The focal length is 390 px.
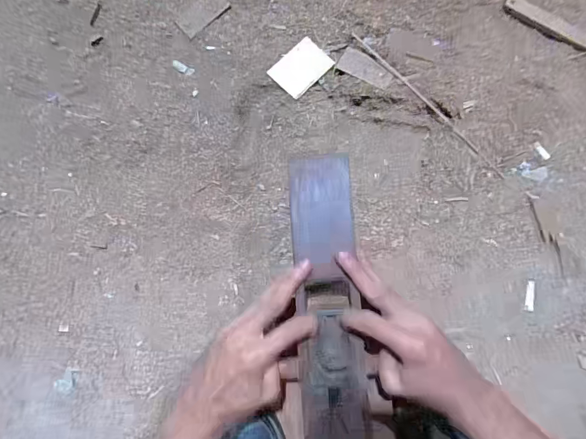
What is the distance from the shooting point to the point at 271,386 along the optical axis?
36.1 cm

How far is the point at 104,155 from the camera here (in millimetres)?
526

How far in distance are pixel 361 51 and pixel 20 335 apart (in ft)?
1.922

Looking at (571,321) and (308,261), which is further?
(571,321)

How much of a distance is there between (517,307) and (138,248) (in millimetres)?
491

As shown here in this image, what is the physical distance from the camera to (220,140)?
52.9 centimetres

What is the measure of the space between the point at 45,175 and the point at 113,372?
0.899 feet

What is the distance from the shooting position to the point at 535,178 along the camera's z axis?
1.653 feet

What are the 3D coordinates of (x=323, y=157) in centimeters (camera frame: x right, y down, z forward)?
(3.1, -6.3, 39.6)

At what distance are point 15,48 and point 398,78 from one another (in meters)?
0.517

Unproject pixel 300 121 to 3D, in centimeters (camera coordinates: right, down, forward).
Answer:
(1.1, -13.2, 52.9)

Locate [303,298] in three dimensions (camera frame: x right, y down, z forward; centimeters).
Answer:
(1.0, 7.8, 38.5)

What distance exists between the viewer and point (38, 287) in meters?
0.523

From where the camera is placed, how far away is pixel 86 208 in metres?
0.524

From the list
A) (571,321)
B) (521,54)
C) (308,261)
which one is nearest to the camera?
(308,261)

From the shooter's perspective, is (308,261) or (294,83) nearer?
(308,261)

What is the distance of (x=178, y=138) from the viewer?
53.2cm

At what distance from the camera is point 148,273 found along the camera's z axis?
0.520 m

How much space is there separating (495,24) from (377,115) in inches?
7.81

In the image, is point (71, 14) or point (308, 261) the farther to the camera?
point (71, 14)

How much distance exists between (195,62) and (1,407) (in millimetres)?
515

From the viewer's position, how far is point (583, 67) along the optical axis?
50.9 cm

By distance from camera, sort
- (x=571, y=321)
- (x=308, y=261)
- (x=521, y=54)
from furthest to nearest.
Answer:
(x=521, y=54), (x=571, y=321), (x=308, y=261)
